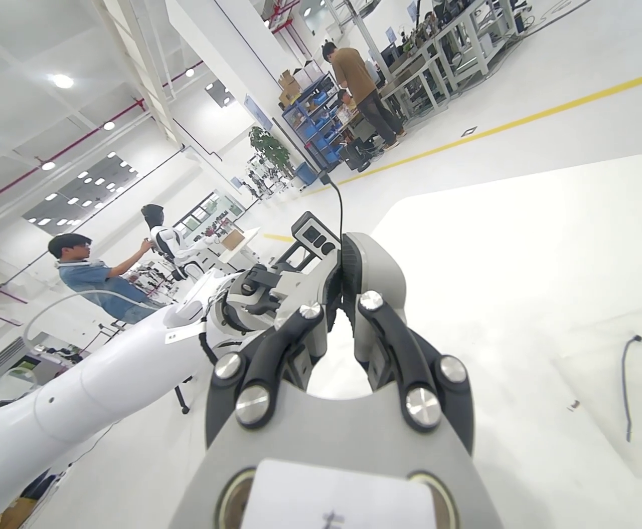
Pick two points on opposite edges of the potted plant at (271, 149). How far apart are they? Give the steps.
True span ≈ 120.0 cm
Endpoints: (249, 132), (293, 167)
Span in pixels = sqrt((293 - 249)^2 + (167 - 132)^2) = 56 px
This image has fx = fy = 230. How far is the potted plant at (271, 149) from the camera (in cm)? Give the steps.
Distance = focal length * true span / span in pixels = 230 * 120.0 / 56 = 492.9 cm
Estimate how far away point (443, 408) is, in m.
0.06
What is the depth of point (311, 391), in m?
0.40
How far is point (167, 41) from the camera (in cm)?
439.0
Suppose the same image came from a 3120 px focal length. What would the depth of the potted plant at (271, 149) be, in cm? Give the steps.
Distance = focal length * true span / span in pixels = 3120 * 120.0 / 56 = 6685.7 cm
